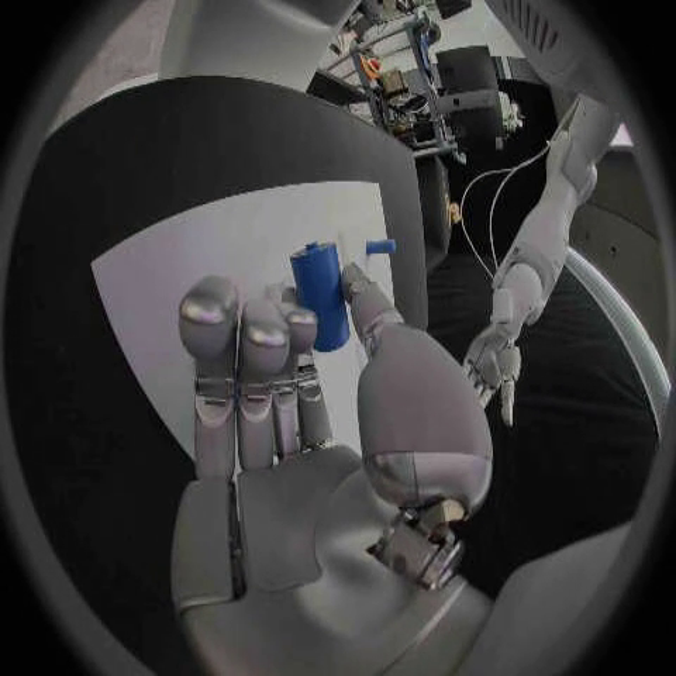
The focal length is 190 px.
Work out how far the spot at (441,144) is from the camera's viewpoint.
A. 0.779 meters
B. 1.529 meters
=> A
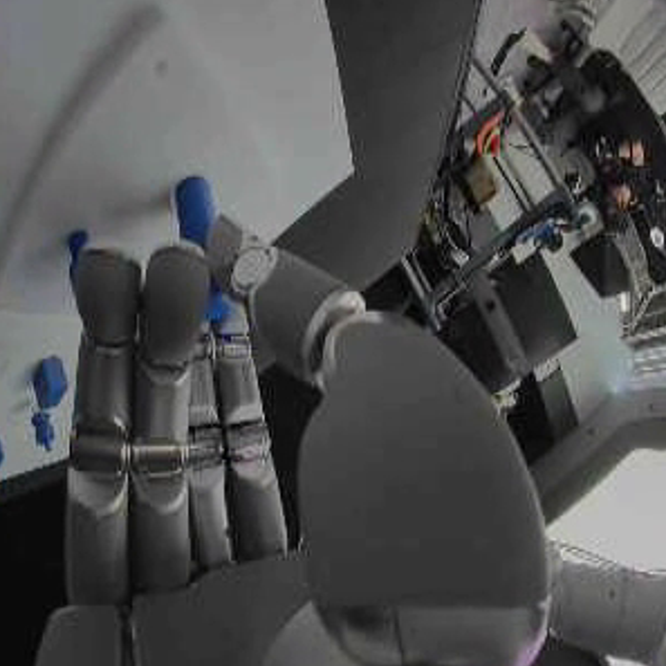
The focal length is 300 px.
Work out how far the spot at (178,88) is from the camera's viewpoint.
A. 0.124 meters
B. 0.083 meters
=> B
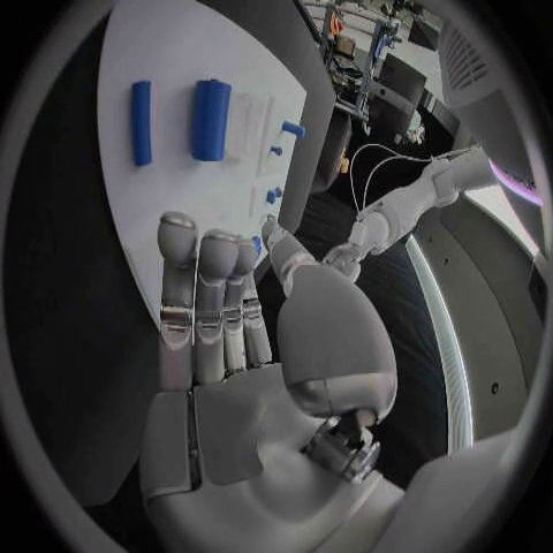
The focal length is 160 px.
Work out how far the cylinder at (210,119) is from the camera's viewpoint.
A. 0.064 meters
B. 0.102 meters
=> B
